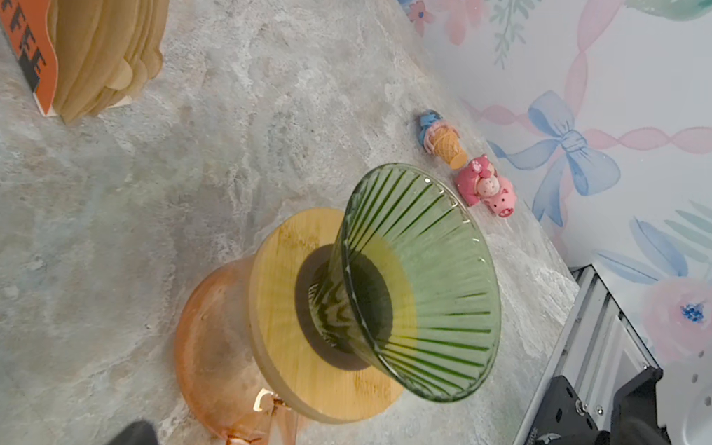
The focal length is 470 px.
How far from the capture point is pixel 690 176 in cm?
52.8

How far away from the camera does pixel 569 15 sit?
1.773ft

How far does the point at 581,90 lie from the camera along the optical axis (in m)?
0.566

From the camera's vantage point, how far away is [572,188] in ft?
2.043

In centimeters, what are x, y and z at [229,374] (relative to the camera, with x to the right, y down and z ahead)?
(-7.1, 8.0, 28.6)

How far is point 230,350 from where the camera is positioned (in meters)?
0.297

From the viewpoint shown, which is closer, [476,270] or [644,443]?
[644,443]

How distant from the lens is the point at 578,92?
570mm

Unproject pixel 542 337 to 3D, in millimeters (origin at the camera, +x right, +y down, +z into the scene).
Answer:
(203, 115, 509)

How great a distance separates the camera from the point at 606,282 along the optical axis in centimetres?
64.4

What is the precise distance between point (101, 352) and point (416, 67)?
17.38 inches

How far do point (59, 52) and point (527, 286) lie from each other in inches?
18.61

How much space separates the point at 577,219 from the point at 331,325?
522 mm

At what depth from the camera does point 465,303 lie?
0.759 feet

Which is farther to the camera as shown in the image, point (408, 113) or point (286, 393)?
point (408, 113)

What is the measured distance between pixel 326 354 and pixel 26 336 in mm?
150

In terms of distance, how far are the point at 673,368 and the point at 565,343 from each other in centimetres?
20.5

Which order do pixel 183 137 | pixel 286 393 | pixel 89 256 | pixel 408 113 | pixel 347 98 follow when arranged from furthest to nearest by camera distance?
1. pixel 408 113
2. pixel 347 98
3. pixel 183 137
4. pixel 89 256
5. pixel 286 393

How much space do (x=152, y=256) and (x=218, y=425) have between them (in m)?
0.101

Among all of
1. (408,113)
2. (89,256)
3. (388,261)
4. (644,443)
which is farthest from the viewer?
(408,113)

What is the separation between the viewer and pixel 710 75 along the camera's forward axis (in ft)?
1.561

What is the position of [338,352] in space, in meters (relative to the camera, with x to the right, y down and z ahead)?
(-0.007, 0.057, 0.232)

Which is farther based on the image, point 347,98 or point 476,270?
point 347,98
